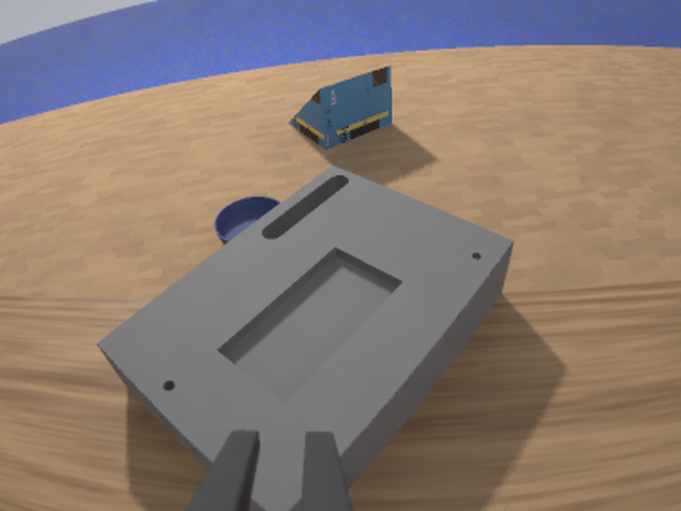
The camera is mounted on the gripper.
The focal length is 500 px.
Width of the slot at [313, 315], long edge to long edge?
0.046 m
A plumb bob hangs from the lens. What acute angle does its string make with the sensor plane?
44 deg
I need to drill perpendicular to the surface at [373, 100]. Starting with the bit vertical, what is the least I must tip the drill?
90 deg
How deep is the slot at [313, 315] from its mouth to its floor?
0.007 m
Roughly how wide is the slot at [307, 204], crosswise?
0.014 m
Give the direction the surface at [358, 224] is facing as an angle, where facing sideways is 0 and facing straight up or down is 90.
90 deg
